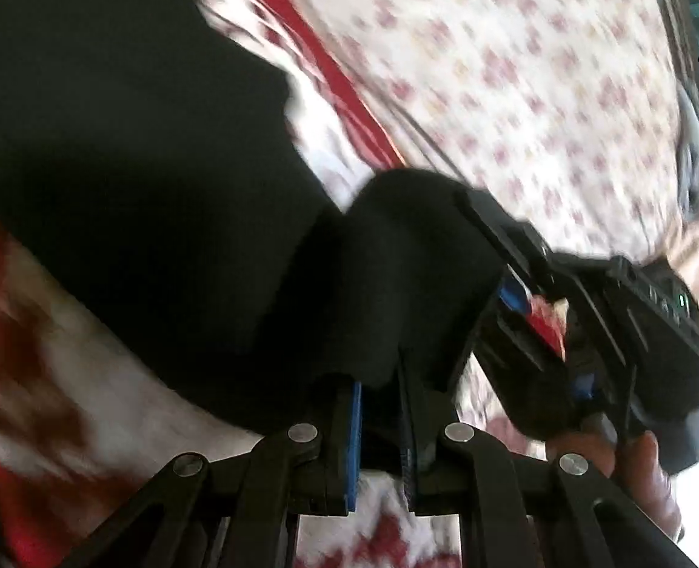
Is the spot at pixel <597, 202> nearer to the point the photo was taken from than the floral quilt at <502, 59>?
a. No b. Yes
a
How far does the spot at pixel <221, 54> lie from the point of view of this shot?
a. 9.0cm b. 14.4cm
b
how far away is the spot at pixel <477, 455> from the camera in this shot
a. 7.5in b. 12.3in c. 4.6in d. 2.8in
d
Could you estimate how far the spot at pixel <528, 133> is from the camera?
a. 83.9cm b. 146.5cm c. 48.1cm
c
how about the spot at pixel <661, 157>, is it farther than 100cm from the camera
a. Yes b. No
b
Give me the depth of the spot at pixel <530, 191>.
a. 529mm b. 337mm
a
